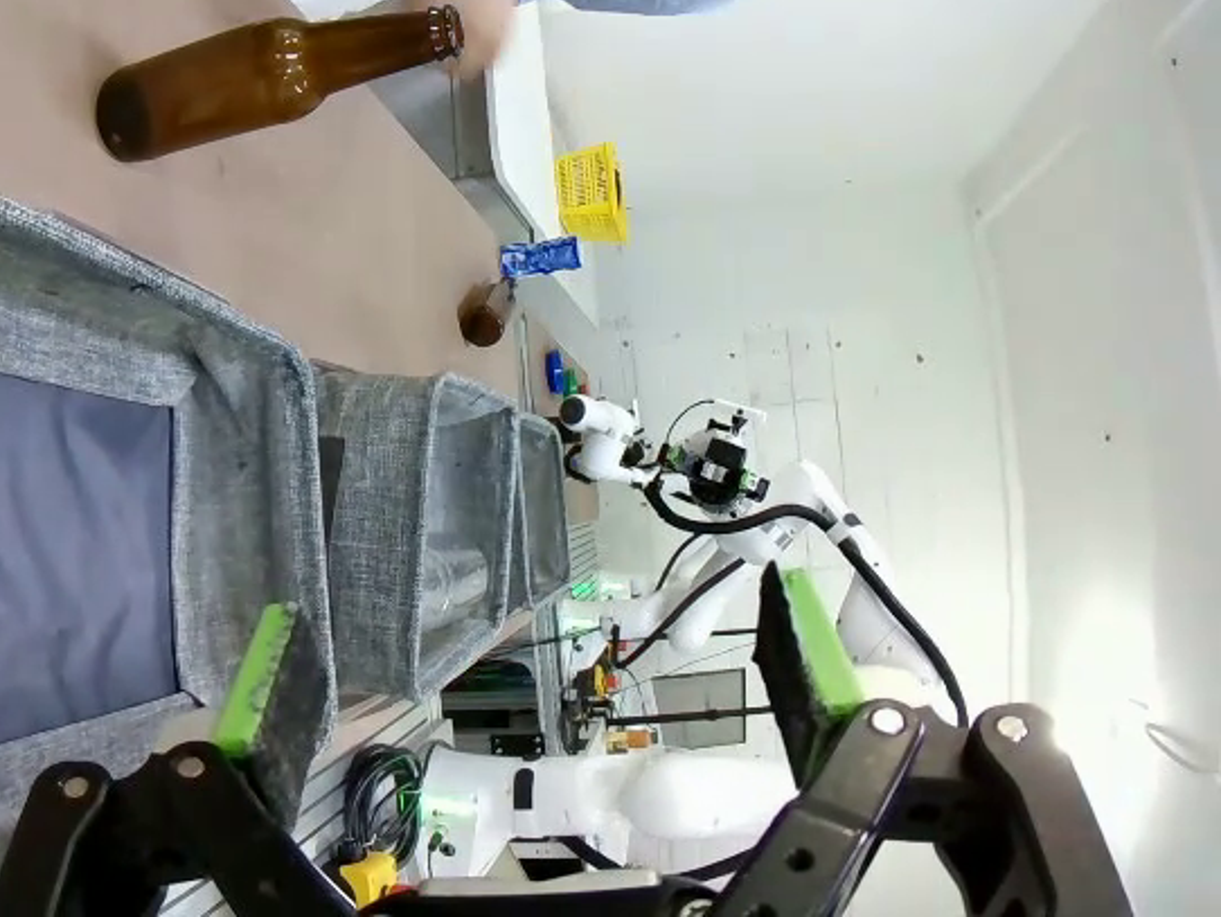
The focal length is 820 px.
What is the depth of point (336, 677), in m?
0.491
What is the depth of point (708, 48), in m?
2.341
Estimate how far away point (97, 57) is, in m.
0.372
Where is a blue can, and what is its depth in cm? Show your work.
Position in the image: (539, 257)
Endpoints: (501, 264), (581, 252)
Size in the image = sqrt((581 - 501)**2 + (264 - 252)**2) = 81 px
Physical size ~ 12.3 cm
Distance = focal length * physical size / size in the image = 820 * 12.3 / 81 = 124.5 cm
